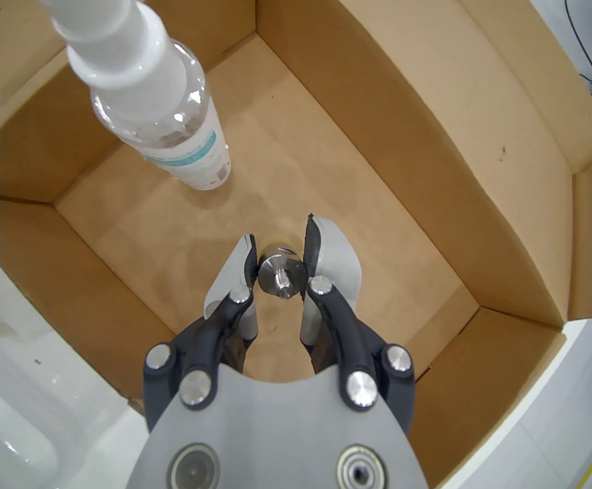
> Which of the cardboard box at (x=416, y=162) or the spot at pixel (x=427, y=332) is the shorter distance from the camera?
The cardboard box at (x=416, y=162)
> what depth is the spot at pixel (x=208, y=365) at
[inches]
Approximately 2.4 inches
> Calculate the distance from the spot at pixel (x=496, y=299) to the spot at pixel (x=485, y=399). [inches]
Approximately 3.2 inches
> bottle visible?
Yes
